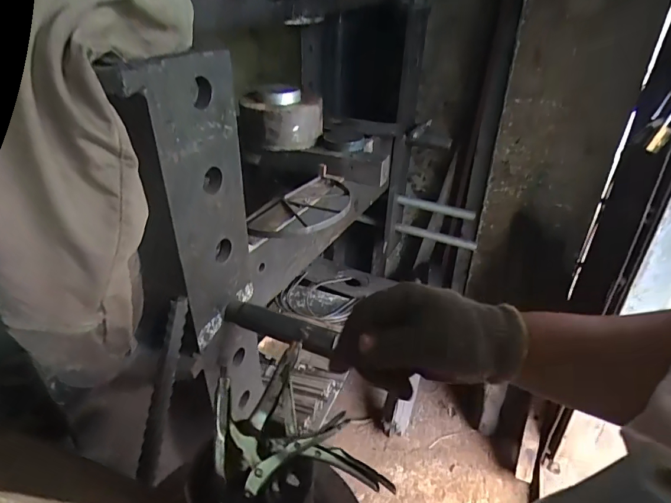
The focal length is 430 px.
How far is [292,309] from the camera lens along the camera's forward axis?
4.462 ft

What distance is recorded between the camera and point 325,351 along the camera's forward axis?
531 millimetres

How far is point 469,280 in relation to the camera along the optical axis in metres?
1.55

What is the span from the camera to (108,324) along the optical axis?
1.257 ft

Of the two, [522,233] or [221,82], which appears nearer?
[221,82]

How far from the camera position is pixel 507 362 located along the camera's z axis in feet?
1.07

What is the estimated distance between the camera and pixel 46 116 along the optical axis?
12.18 inches

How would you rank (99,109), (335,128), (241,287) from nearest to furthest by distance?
(99,109) → (241,287) → (335,128)

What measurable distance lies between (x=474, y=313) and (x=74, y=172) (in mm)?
324

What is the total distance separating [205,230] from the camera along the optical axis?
0.50 meters

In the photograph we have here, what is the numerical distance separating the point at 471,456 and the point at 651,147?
3.400 feet

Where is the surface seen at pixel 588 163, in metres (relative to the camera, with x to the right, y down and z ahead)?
(0.743, -0.260, 1.278)

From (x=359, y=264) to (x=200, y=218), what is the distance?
1091 mm

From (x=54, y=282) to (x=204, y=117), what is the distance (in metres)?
0.21

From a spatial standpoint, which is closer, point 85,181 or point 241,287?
point 85,181

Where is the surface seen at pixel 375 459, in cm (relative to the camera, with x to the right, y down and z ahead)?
(12.6, 65.6, 136.9)

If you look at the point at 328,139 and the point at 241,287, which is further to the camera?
the point at 328,139

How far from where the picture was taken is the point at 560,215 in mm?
1335

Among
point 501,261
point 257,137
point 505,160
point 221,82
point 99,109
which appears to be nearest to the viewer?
point 99,109

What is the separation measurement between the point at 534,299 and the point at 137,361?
1.34 meters

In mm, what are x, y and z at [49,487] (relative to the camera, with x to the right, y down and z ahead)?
(-221, 182, 336)

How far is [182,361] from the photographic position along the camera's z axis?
52.5 cm

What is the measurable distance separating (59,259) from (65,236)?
1.9 cm
